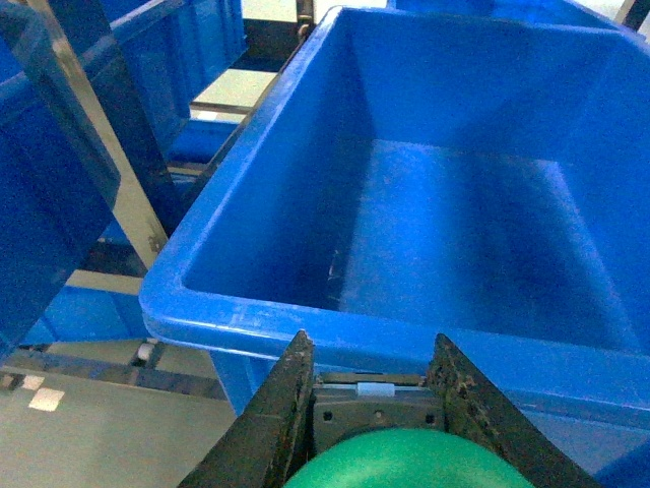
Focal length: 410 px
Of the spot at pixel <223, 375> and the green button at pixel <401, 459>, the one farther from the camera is the spot at pixel <223, 375>.
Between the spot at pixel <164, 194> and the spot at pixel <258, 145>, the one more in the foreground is the spot at pixel <258, 145>.
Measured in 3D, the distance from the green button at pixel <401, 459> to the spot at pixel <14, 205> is 35.6 centimetres.
